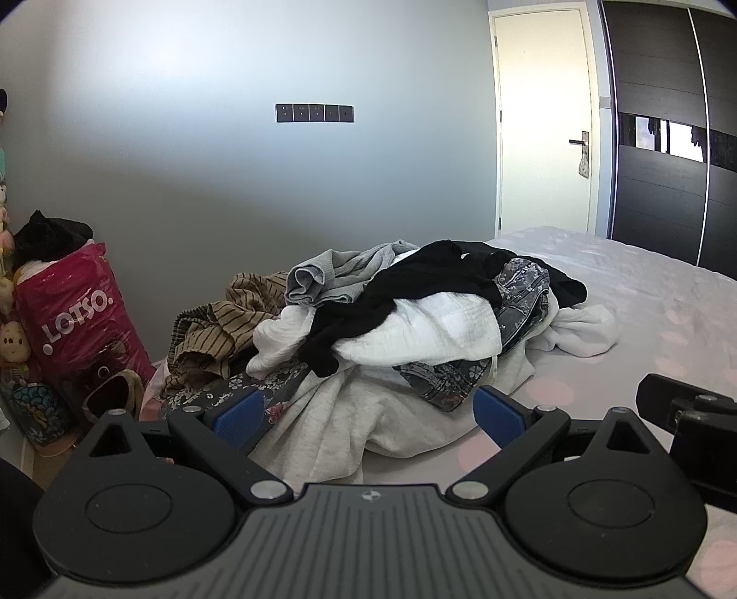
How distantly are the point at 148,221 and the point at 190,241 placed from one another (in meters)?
0.20

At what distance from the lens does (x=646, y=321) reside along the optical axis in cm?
60.4

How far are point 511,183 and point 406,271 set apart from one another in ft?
7.98

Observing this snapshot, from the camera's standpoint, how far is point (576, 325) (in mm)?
511

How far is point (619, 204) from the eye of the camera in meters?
1.85

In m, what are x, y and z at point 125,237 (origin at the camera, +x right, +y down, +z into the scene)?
(-0.925, -0.275, 1.053)

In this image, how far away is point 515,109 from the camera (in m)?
2.13

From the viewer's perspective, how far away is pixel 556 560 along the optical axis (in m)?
0.04

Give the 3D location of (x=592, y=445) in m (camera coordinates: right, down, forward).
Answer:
(0.055, 0.034, 0.068)

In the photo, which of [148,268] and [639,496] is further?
[148,268]

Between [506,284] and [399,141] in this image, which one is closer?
[506,284]

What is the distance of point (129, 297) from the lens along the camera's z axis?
1.13 meters

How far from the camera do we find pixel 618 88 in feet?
4.97

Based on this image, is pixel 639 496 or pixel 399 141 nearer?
pixel 639 496

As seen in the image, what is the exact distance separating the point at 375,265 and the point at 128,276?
45.11 inches

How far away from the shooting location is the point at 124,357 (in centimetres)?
93.8

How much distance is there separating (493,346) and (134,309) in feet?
4.40

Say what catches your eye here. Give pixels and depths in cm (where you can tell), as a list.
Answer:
- black garment [415, 281]: 38.8 cm
- pink LOTSO bag [83, 323]: 78.7 cm
- cream door [544, 120]: 199.6 cm
- dark wardrobe [668, 129]
- light grey sweatshirt [369, 419]: 31.8 cm
